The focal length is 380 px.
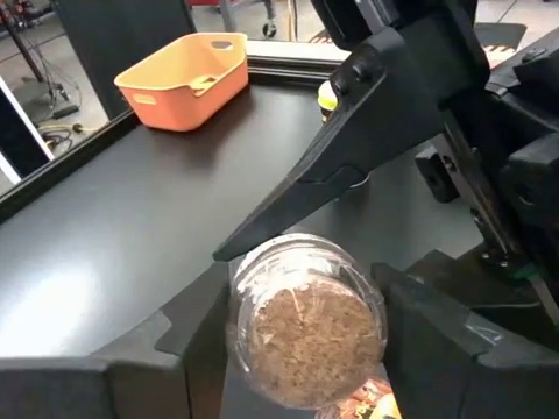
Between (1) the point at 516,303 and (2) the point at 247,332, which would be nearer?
(2) the point at 247,332

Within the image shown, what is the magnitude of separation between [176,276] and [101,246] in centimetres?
11.2

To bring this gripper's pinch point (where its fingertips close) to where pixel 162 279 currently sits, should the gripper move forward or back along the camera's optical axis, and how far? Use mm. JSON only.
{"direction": "forward", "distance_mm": 254}

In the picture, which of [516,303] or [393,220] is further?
[393,220]

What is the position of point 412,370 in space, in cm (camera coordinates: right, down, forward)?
(2.8, 3.4, 7.9)

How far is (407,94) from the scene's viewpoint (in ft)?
0.307

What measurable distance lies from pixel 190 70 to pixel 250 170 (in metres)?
0.316

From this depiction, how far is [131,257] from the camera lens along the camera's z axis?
392 millimetres

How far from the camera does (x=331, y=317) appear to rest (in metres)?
0.080

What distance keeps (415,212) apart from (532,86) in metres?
0.293

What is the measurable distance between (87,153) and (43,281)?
0.801ft

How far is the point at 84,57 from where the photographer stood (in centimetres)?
154.2

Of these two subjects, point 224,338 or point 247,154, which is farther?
point 247,154

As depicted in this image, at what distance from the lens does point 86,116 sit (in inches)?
105.90

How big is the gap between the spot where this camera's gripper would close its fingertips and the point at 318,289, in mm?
30

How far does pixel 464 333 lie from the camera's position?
66 millimetres

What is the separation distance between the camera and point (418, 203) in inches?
15.32

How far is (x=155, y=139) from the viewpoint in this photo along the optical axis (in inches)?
22.61

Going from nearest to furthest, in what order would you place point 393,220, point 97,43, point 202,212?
1. point 393,220
2. point 202,212
3. point 97,43

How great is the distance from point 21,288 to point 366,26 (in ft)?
1.370

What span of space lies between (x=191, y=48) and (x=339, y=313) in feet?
2.257

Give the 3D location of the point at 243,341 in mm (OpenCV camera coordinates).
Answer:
(-8, 29, 82)

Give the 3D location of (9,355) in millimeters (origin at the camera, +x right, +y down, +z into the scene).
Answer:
(-241, 131, 325)

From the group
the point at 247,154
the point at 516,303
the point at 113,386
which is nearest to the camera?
the point at 113,386

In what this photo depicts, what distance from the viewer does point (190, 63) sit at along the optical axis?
677mm

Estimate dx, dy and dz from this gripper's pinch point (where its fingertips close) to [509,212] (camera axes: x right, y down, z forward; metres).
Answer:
(0.063, -0.019, 0.006)

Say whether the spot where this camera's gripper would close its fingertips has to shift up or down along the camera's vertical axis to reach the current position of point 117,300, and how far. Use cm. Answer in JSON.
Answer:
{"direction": "down", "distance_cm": 6.7}
